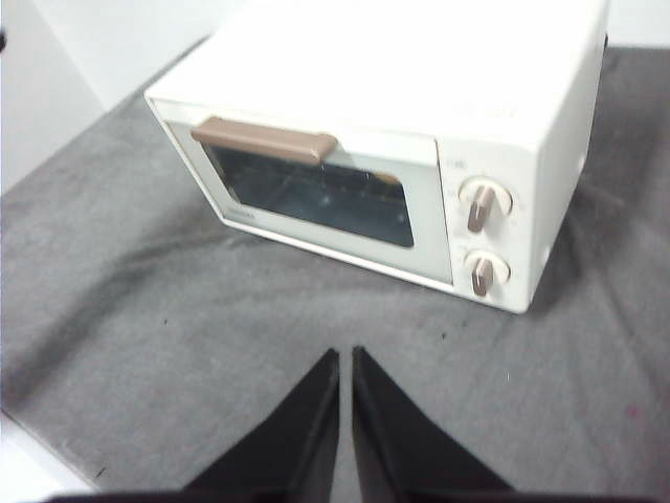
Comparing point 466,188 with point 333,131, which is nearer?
point 466,188

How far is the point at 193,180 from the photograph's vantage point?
694mm

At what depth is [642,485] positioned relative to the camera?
324mm

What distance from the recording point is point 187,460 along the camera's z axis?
0.415 metres

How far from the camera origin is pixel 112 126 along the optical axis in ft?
2.857

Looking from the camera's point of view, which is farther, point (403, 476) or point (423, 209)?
point (423, 209)

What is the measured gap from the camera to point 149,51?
116.6 centimetres

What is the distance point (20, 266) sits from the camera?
2.149ft

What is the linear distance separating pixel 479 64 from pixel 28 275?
0.623m

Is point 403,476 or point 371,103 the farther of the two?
point 371,103

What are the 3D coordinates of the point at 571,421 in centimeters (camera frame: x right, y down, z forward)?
(17.4, 13.1, 36.3)

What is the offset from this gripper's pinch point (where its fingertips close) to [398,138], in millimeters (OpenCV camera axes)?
(37, -106, 200)

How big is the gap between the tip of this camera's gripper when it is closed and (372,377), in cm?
2.2

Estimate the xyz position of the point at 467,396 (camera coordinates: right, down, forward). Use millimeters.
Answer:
(103, 122, 394)

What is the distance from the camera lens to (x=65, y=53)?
133.6 centimetres

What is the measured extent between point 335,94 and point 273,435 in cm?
32.0

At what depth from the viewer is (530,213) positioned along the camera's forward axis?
314mm

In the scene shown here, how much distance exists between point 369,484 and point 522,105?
0.270 m

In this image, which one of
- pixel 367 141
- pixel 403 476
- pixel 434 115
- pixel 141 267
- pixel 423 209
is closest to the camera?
pixel 403 476

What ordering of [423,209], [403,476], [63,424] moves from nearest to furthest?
[403,476]
[423,209]
[63,424]

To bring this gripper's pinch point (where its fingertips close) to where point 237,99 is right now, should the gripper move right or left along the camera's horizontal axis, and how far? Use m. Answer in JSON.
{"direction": "left", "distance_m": 0.090}

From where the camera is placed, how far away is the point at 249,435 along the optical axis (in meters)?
0.081

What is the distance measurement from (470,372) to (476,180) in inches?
7.02

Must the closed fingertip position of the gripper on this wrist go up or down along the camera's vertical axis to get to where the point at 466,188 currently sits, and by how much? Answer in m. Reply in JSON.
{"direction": "up", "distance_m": 0.072}

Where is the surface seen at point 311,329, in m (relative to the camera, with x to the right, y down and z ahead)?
(-0.032, 0.080, 0.474)

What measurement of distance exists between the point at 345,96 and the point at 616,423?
0.318 meters

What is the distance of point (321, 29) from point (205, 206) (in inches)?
11.93
